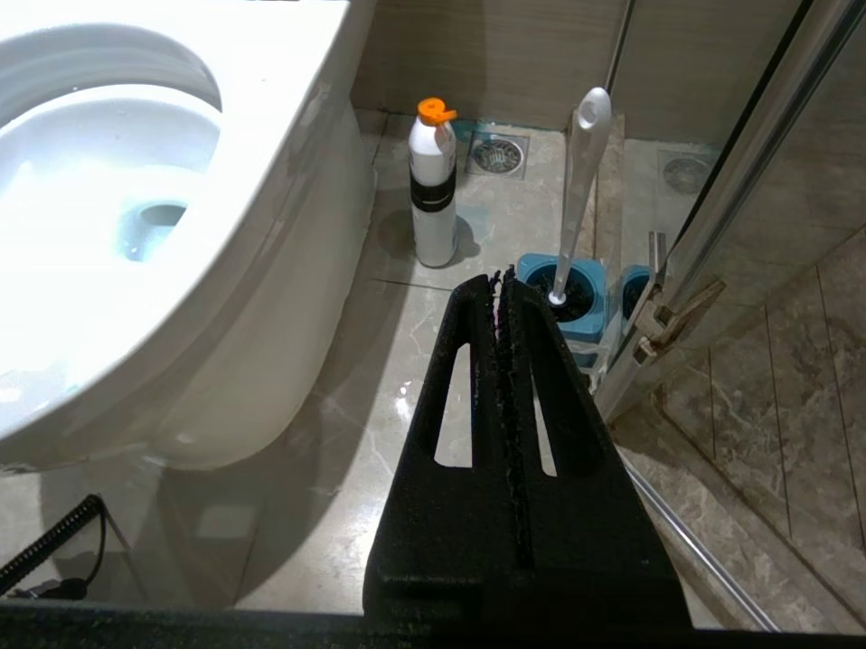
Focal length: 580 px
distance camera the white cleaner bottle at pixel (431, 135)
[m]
0.680 m

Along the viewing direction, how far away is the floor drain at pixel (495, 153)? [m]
1.005 m

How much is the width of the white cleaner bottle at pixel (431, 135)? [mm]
57 mm

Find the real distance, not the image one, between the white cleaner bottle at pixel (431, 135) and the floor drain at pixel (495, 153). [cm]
35.1 cm

